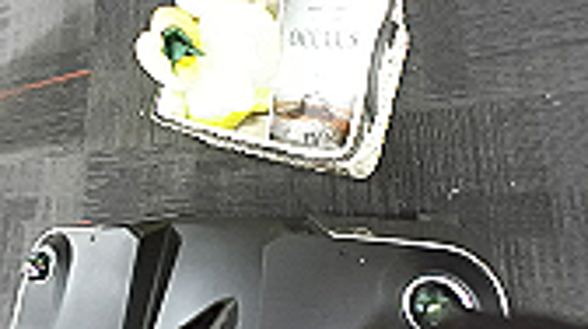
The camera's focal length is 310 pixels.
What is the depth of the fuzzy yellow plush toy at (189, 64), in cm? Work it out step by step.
True size ~ 21.8 cm
Edges: (141, 64), (274, 64)
Size in the image = 274 - 141 = 133 px
Depth = focal length * true size / size in the image = 310 * 21.8 / 133 = 50.8 cm
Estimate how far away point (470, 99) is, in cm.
53.0
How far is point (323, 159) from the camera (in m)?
0.43
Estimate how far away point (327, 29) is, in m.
0.51
